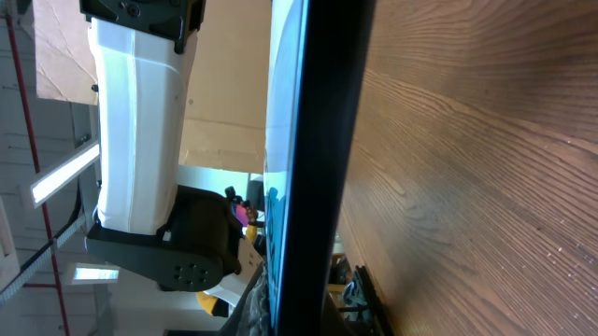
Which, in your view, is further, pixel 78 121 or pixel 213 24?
pixel 78 121

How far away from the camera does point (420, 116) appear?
460mm

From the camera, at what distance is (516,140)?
11.41 inches

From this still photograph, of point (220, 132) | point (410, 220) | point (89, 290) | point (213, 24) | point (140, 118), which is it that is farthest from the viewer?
point (89, 290)

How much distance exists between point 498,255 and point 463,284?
6.2 centimetres

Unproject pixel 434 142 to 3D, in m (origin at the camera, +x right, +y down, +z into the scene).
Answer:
(0.191, -0.033, 0.416)

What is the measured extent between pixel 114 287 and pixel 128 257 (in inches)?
191.38

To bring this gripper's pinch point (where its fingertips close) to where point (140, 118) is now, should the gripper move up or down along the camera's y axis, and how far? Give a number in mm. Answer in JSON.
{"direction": "up", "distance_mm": 69}

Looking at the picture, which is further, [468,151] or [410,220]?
[410,220]

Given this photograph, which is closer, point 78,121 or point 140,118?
point 140,118

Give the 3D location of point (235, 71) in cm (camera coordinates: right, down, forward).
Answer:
(-17.0, -26.9, 85.5)

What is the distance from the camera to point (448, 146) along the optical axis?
387mm

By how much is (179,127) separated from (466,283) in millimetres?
335

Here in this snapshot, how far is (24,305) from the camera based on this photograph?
12.514 ft

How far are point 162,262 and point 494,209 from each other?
331 millimetres

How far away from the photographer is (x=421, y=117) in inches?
17.88

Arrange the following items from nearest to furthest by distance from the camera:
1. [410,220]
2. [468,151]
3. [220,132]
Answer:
[468,151] < [410,220] < [220,132]

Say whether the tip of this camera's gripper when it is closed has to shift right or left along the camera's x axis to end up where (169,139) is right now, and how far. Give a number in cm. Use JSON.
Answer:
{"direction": "left", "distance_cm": 9.7}

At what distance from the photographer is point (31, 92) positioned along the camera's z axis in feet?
10.687

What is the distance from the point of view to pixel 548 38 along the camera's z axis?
26.9 cm

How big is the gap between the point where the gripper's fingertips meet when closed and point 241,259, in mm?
265

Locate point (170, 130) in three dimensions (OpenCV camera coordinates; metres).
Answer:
(-0.094, -0.027, 0.227)

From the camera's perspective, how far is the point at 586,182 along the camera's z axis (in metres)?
0.227

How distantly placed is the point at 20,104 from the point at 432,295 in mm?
4332

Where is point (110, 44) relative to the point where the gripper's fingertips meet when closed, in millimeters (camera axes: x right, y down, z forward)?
(-114, -110, 91)

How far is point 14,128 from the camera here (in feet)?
10.900

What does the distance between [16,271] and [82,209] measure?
1220 mm
